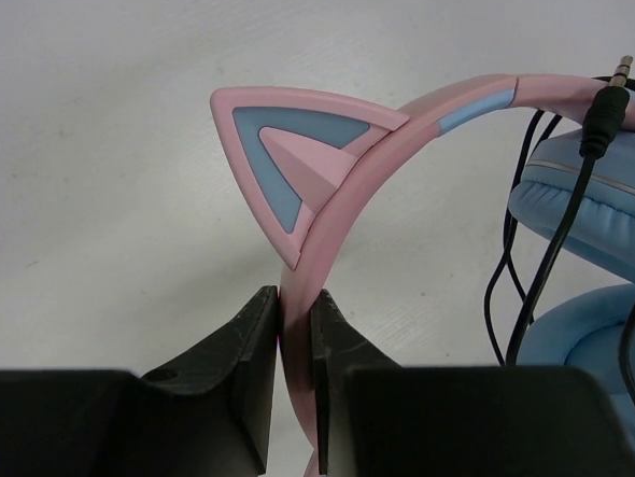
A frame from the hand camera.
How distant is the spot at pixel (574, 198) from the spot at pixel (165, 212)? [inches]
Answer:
It comes to 11.0 inches.
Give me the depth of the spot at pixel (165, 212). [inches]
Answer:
It's 12.9 inches away.
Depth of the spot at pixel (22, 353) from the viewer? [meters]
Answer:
About 0.308 meters.
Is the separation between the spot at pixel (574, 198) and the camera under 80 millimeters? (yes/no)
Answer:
No.
